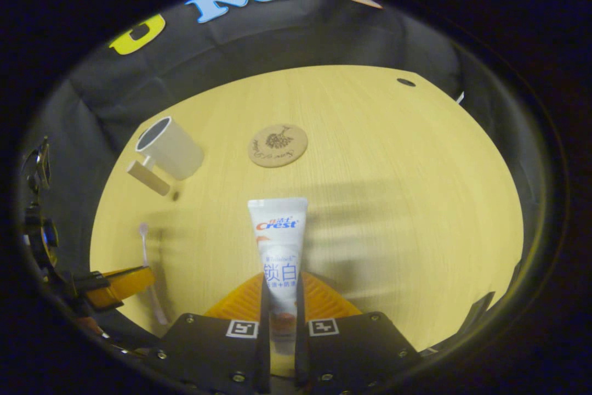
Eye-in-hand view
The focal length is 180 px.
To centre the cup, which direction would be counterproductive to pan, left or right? Right.
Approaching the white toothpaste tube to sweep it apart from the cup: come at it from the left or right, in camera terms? Left.
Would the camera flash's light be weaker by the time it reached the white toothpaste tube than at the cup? No.
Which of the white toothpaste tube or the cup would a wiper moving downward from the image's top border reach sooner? The cup.
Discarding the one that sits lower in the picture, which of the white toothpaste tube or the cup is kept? The cup.
